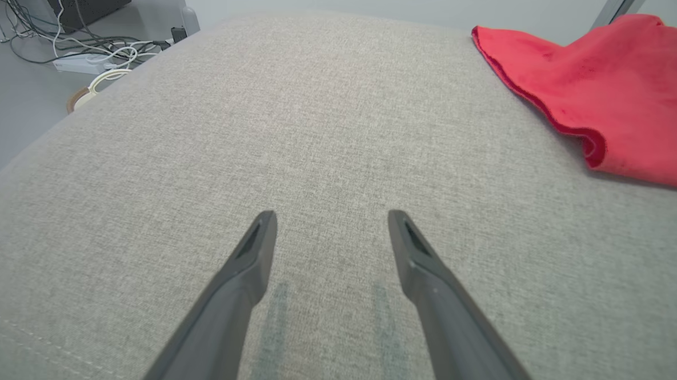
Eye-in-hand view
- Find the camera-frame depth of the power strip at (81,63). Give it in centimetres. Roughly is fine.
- 99 centimeters
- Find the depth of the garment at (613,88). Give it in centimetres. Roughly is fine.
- 22 centimeters
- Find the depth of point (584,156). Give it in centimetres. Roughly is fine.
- 19 centimeters
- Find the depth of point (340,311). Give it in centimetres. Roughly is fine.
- 13 centimeters
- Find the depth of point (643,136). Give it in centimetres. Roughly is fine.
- 18 centimeters
